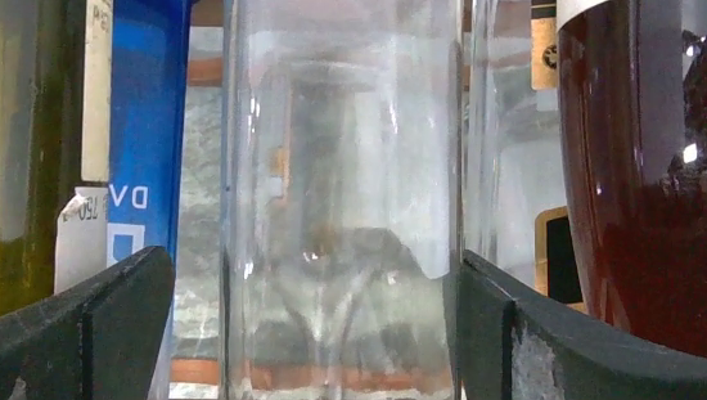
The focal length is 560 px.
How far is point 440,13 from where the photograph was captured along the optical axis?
0.12 meters

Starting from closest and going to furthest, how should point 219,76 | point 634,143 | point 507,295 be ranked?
point 507,295 → point 634,143 → point 219,76

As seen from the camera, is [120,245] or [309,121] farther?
[120,245]

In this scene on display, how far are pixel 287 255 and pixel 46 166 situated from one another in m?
0.06

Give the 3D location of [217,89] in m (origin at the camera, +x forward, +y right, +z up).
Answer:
(0.405, -0.100, 0.081)

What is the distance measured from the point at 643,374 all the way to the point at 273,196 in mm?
75

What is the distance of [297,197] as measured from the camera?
0.12 m

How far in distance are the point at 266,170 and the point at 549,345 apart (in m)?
0.06

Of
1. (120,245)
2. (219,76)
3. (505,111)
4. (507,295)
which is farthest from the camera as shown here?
(219,76)

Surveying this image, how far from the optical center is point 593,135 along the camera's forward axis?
0.446 feet

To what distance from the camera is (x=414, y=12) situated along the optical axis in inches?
4.75

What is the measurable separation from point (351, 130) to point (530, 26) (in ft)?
0.48

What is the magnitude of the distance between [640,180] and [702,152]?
0.044ft

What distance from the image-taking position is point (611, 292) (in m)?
0.14

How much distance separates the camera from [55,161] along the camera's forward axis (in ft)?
0.39

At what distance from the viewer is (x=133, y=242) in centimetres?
20.8

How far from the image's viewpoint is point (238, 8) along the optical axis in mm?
120

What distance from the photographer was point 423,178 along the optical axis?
0.401 feet

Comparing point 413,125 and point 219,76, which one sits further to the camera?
point 219,76

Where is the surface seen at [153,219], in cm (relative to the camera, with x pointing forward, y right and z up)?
(21.4, -7.8, -0.8)

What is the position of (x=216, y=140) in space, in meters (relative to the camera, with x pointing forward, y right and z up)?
(0.403, -0.100, 0.043)

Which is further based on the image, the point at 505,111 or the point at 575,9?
the point at 505,111
